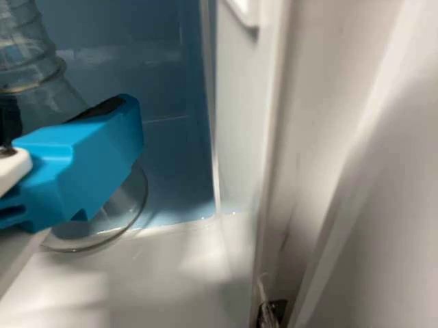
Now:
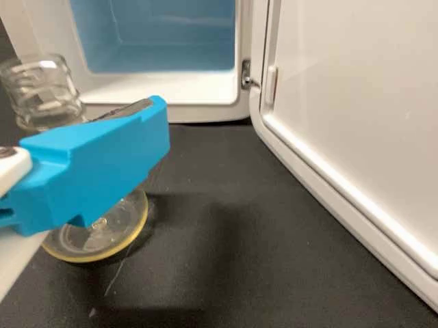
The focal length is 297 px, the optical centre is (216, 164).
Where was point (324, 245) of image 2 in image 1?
out of view
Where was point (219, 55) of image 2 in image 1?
[176, 160]
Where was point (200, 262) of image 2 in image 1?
out of view
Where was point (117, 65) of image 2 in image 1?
out of view
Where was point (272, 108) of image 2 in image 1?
out of view
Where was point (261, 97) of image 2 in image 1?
out of view
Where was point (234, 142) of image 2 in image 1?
out of view
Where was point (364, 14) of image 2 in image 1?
out of view
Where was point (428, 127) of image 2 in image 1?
out of view
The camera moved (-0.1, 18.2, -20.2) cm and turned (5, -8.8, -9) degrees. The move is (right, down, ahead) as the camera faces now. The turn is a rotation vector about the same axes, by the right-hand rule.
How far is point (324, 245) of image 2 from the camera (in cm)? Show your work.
Match in image 1: out of view, so can't triangulate
Depth by eye ≈ 23.0 cm
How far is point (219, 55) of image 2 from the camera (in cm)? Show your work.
Match in image 1: (176, 160)
Lens distortion: small
With the camera's turn undone = (176, 160) rotated by (-5, 8.8, 9) degrees = (221, 183)
Parallax in y = 183 − 55 = 128 px
Pixels from centre = 183 − 164 = 19 px
Depth = (focal length × move down − pixels from centre × move ahead) / parallax = (297 × 18.2 − 19 × (-20.2)) / 128 = (5405.4 − (-383.8)) / 128 = 5789.2 / 128 = 45.2 cm
